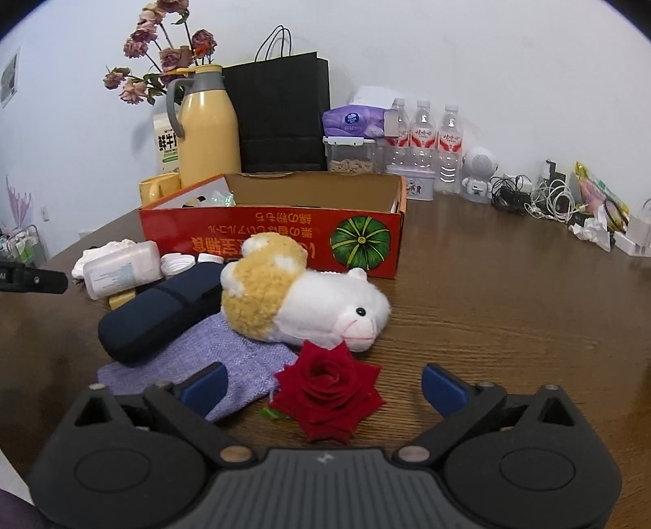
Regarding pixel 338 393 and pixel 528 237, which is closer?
pixel 338 393

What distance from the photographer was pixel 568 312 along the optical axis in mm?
246

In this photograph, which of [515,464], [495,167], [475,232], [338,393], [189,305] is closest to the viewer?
[515,464]

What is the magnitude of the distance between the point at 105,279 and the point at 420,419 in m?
0.301

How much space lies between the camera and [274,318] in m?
0.193

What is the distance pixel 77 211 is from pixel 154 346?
137.9 cm

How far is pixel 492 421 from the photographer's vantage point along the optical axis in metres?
0.074

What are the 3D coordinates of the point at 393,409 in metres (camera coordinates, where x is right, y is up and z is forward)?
(0.041, -0.070, 0.172)

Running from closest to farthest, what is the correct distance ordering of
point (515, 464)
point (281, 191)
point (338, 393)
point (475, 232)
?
point (515, 464)
point (338, 393)
point (475, 232)
point (281, 191)

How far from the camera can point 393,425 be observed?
0.531 ft

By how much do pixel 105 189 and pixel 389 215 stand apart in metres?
1.192

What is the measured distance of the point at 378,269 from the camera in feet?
0.984

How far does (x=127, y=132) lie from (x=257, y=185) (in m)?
0.735

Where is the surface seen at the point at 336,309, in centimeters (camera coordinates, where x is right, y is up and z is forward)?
(0.6, -1.0, 19.2)

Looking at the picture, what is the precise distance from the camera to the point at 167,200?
1.241ft

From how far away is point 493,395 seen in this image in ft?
0.255

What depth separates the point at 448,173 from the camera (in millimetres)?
631

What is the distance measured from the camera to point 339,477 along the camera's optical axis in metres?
0.049

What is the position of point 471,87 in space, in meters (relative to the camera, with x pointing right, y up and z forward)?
(0.345, 0.492, 0.536)

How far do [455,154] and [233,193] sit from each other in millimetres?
489

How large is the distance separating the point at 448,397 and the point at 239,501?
9.0 centimetres

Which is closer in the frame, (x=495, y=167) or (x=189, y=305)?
(x=189, y=305)
